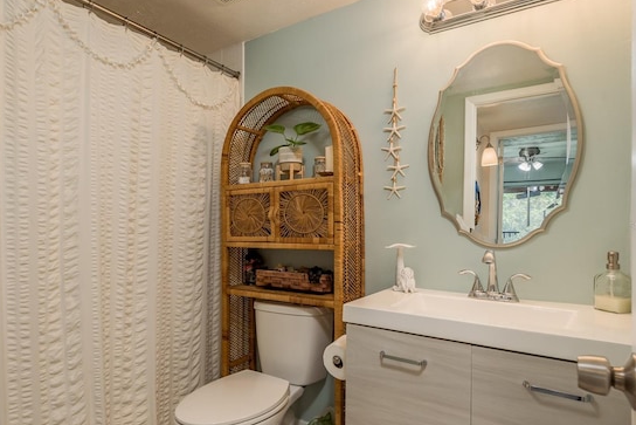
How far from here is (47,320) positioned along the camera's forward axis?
1297 millimetres

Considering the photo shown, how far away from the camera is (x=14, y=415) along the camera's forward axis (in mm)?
1200

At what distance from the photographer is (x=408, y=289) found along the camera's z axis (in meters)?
1.58

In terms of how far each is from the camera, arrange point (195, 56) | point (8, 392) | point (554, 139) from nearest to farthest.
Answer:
point (8, 392)
point (554, 139)
point (195, 56)

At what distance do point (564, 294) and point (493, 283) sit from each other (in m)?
0.23

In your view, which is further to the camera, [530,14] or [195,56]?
[195,56]

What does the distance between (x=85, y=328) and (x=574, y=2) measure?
2.23m

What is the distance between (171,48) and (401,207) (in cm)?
152

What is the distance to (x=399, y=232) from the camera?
5.66ft

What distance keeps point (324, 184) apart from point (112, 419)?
1.36 meters

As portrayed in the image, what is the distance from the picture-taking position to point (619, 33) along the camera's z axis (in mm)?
1370

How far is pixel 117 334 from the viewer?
60.1 inches

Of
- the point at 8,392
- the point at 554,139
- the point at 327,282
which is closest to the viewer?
the point at 8,392

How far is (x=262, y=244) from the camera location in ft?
5.93

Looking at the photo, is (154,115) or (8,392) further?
(154,115)

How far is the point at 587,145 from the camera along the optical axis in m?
1.40

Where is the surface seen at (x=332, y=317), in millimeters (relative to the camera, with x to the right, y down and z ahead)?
(69, 522, 1822)

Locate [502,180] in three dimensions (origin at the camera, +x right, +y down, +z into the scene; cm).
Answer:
(73, -12, 153)

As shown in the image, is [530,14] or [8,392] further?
[530,14]

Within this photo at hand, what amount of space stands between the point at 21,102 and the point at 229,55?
4.32 feet

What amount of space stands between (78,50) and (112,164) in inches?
17.7

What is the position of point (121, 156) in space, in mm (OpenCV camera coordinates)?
(-856, -243, 1569)

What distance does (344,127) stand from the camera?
1.78 meters
